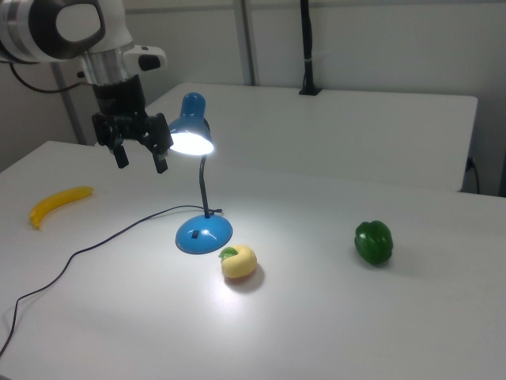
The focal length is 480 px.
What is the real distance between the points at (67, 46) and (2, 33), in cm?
9.0
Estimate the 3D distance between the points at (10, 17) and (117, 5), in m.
0.15
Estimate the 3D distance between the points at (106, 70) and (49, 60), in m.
0.09
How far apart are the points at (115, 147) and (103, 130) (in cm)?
3.5
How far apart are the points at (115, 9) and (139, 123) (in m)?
0.18
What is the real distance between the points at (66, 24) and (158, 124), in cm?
20.7
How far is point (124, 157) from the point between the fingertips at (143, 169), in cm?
4.7
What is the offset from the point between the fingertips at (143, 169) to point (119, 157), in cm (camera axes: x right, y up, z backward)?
-4.4, 2.0, -0.7
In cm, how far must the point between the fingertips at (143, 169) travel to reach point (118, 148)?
5.9
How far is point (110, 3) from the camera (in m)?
0.70
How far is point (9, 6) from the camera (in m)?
0.63
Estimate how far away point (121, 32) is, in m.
0.72
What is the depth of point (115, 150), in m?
0.86
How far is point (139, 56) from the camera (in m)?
0.74
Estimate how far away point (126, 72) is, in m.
0.74
